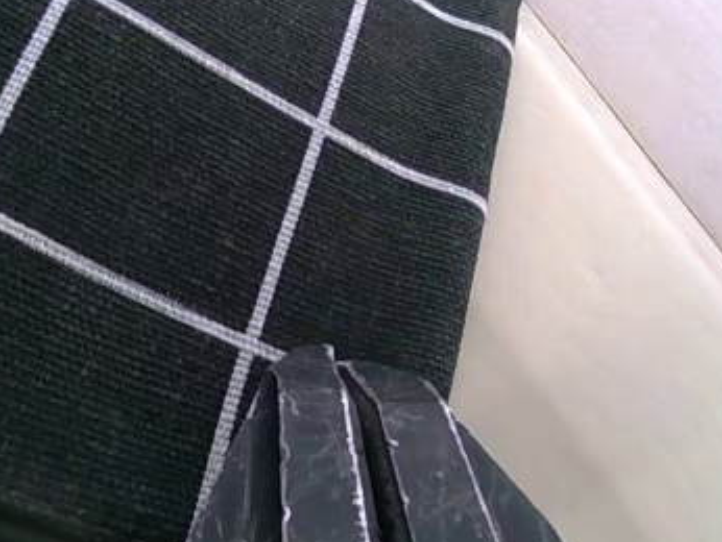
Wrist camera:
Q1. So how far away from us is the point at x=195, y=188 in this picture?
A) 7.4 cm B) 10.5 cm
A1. B)

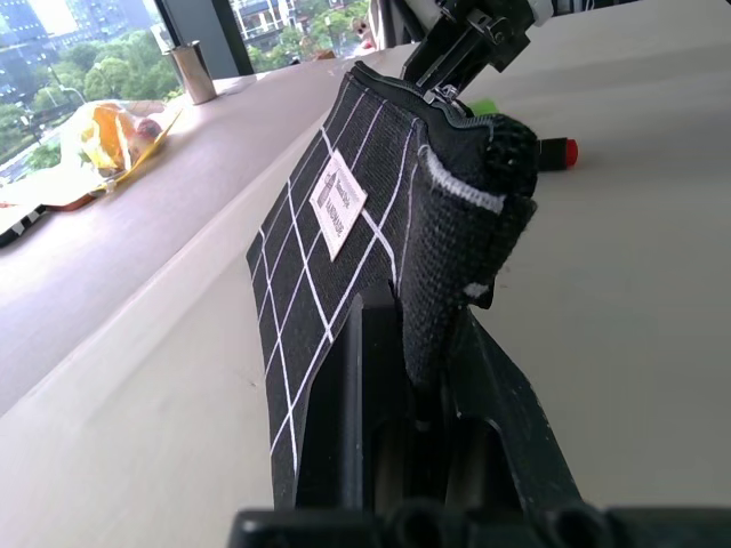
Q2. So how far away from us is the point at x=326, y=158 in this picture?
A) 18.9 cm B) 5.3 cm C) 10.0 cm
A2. A)

